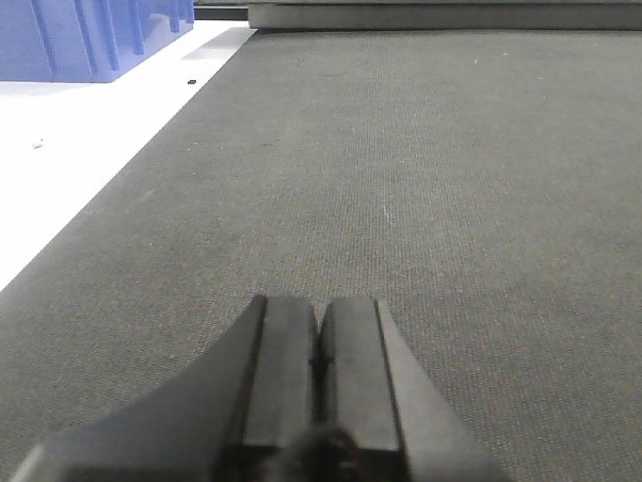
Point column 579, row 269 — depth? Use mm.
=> roughly 326 mm
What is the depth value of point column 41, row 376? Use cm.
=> roughly 26.2 cm
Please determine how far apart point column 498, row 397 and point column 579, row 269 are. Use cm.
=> roughly 12.2 cm
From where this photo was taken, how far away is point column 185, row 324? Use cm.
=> roughly 28.8 cm
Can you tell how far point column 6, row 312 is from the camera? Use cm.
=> roughly 30.6 cm
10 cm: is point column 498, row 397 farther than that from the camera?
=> yep
